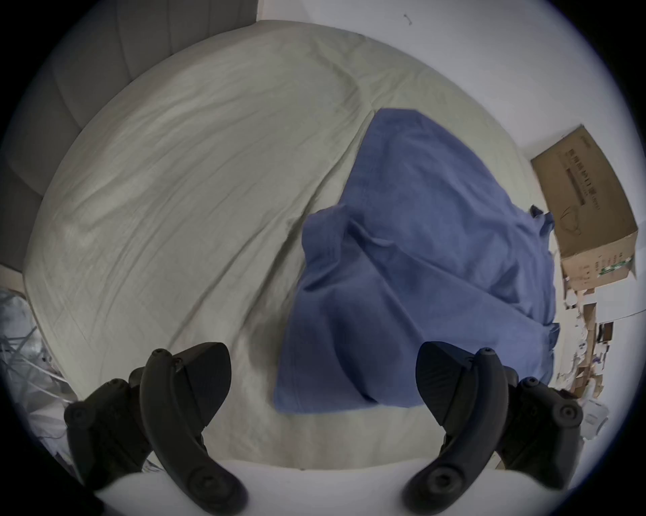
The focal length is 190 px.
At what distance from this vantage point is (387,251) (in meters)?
0.152

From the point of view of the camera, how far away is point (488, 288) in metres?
0.170

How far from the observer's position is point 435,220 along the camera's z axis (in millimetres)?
172

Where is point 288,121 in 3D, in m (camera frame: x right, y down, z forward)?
(-0.036, -0.143, 0.164)

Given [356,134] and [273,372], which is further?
[356,134]

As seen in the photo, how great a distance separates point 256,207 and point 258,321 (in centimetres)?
8.6

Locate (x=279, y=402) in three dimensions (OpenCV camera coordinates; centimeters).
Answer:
(-3.2, 10.7, 11.4)

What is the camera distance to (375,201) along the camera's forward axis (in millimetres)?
160

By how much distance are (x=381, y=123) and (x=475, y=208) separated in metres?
0.162

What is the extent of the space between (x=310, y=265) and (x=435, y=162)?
0.207 meters

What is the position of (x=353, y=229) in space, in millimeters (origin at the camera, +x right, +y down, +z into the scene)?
(24, -23, 151)

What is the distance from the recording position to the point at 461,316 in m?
0.153

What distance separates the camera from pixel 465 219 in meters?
0.186

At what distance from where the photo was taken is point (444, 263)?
162 mm

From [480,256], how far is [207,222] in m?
0.283

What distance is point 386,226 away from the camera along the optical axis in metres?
0.157

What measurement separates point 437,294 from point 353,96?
0.264 metres

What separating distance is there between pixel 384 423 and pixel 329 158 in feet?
0.830

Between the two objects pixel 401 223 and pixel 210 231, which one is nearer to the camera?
pixel 210 231

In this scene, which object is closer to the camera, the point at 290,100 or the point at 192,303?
the point at 192,303

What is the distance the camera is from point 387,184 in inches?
6.61
